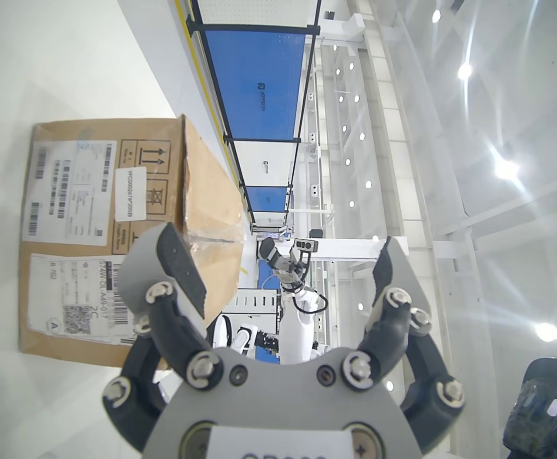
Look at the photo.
distance the surface at (57,330) to the box seen at (86,208)	11 cm.
spatial distance the surface at (68,92) to the surface at (244,146)	314 cm.
sensor-to-box seen at (86,208) distance	18 cm.
sensor-to-surface at (296,226) distance	640 cm.
depth separation the surface at (57,330) to the surface at (68,92)	4 cm.
the surface at (95,410) depth (from camera)	25 cm.
